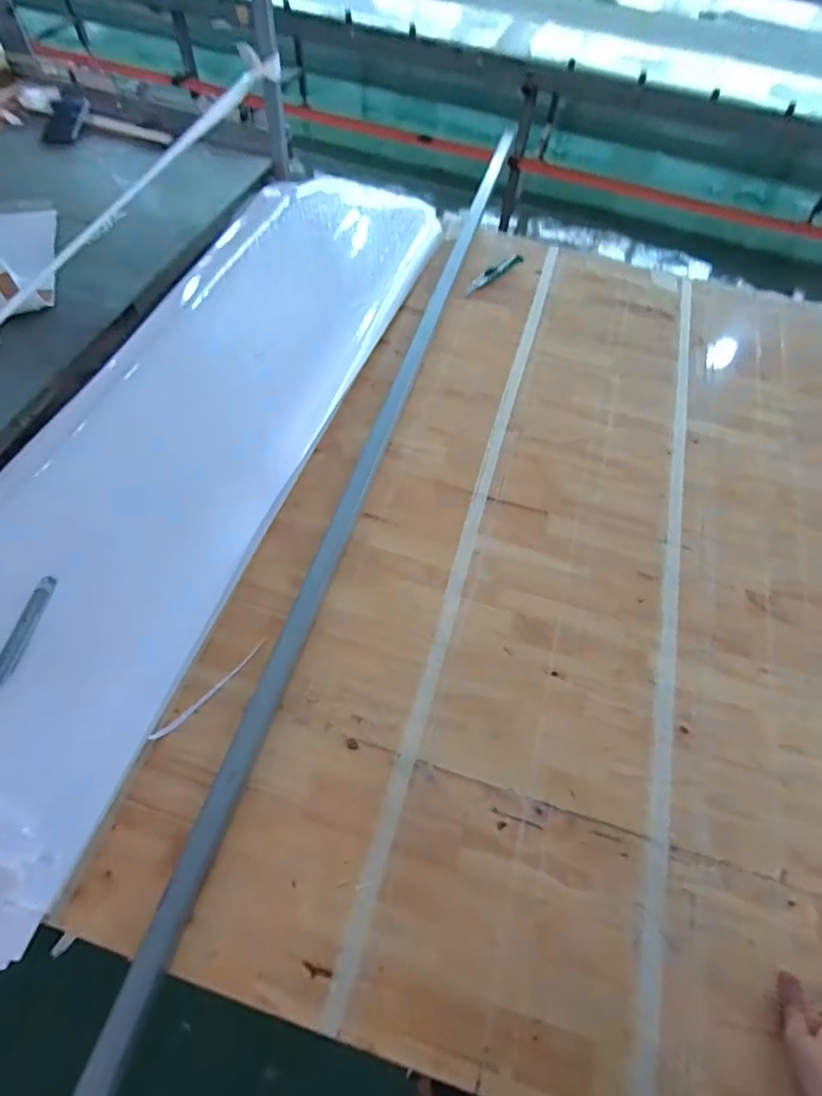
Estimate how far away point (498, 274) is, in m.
1.163
